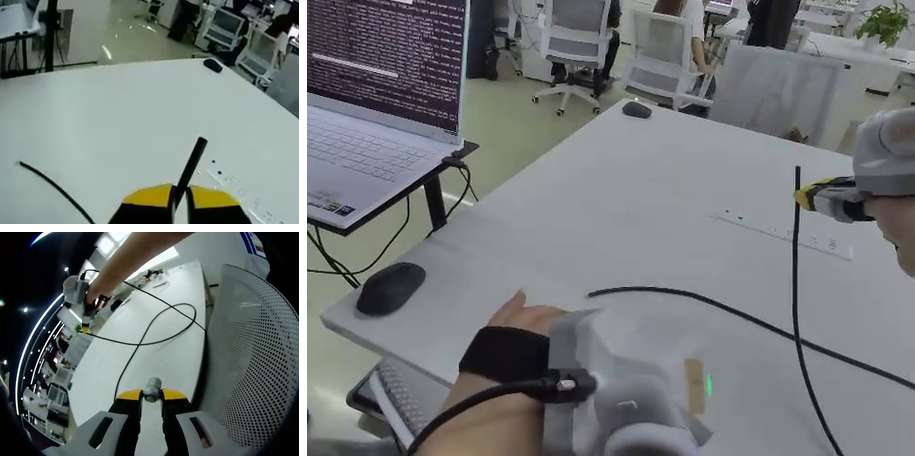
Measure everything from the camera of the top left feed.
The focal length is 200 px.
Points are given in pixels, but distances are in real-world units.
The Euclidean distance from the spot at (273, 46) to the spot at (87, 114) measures 2.31m.
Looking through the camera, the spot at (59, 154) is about 0.39m away.
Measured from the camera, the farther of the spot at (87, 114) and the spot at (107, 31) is the spot at (107, 31).
